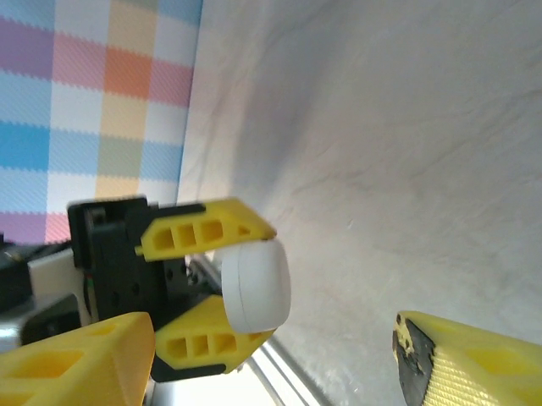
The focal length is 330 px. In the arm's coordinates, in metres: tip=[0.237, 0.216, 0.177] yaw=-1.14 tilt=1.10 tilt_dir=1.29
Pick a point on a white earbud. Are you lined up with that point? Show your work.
White earbud: pixel (255, 271)
Spot straight below the gripper: (523, 290)
Gap right in the image ≈ -0.044 m
Gap up in the image ≈ 0.014 m
Image right, in the arm's axes = (cos(yaw), sin(yaw)) = (cos(-1.14), sin(-1.14)) = (0.418, -0.909)
Image up, in the arm's axes = (-sin(yaw), cos(yaw)) = (0.909, 0.418)
Move = gap right × image right + gap up × image up = -0.044 × (0.418, -0.909) + 0.014 × (0.909, 0.418) = (-0.006, 0.046) m
Target = tip + move = (0.237, 0.216) + (-0.006, 0.046) = (0.231, 0.262) m
Length of the move = √((-0.006)² + 0.046²) = 0.046 m
Lined up (within 0.02 m)? 0.046 ≥ 0.02, so no
